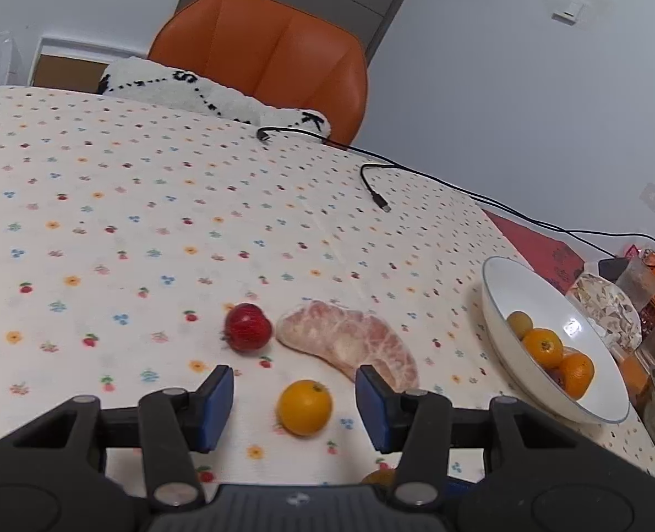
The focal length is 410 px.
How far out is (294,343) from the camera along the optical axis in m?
0.217

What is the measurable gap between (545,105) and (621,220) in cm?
41.0

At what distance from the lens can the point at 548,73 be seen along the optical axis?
0.992 metres

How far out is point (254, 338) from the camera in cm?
19.3

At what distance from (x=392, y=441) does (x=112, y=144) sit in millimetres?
313

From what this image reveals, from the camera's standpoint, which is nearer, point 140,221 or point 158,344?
point 158,344

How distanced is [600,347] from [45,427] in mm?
475

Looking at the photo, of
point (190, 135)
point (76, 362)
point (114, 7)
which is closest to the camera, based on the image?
point (76, 362)

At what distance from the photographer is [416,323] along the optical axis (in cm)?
29.7

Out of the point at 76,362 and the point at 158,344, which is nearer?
the point at 76,362

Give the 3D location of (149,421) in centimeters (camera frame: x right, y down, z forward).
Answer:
(-4.0, 3.5, 8.1)

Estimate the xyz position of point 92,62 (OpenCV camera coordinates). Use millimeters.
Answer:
(-823, -740, 1155)

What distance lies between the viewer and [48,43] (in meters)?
1.077

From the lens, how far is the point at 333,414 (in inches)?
7.78

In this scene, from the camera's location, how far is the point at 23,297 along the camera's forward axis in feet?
0.511

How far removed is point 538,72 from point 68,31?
1607 mm

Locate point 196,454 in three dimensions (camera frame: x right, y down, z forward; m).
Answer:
(-0.052, 0.076, 0.147)

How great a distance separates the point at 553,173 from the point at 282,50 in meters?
0.773

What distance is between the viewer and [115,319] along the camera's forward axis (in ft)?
0.582

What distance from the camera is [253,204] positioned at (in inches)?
12.70

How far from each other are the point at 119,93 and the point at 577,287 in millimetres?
822

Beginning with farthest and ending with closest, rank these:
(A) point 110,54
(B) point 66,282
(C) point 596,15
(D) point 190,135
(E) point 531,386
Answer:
1. (A) point 110,54
2. (C) point 596,15
3. (D) point 190,135
4. (E) point 531,386
5. (B) point 66,282

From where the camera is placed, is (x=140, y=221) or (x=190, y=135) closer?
(x=140, y=221)
